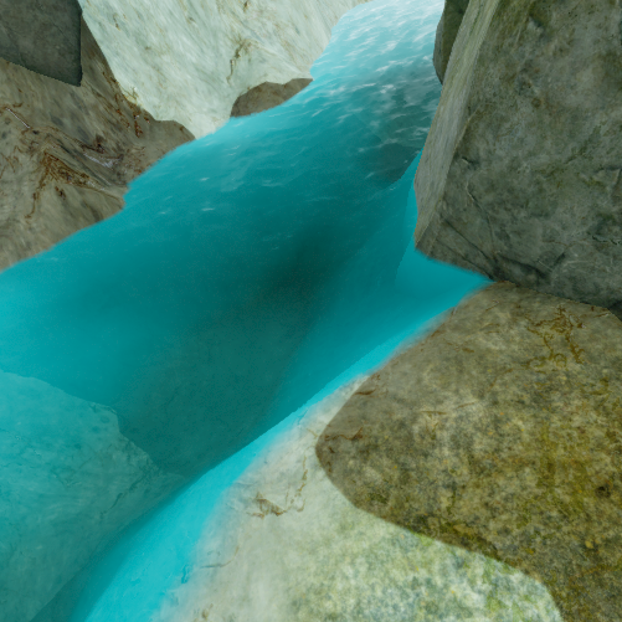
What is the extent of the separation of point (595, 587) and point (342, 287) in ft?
34.8

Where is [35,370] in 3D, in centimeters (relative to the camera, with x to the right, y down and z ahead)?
(-868, 192, 1256)

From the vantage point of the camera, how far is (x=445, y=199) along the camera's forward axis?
7.98 meters

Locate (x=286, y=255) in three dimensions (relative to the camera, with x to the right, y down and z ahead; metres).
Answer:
(-1.03, -2.30, 16.93)

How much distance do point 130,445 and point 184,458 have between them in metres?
1.95

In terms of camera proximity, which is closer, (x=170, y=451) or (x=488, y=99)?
(x=488, y=99)

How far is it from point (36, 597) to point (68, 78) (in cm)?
1666

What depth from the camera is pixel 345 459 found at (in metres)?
5.95

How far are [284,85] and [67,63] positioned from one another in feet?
28.1

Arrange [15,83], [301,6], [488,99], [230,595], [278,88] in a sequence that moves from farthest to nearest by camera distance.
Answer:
[301,6], [278,88], [15,83], [488,99], [230,595]

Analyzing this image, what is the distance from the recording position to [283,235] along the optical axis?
16940mm

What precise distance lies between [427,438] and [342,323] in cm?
701

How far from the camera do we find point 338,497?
559cm

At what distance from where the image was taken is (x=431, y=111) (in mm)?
29406

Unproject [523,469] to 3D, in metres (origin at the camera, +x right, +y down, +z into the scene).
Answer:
(2.93, 2.20, 5.30)

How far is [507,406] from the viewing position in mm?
5987

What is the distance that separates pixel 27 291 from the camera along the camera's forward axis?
1311 centimetres

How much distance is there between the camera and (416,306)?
10.2m

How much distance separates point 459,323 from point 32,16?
53.2ft

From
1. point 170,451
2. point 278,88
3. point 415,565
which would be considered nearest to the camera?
point 415,565

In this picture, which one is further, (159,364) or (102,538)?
(159,364)

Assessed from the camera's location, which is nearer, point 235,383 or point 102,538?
point 102,538

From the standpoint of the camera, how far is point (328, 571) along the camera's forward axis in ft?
16.2
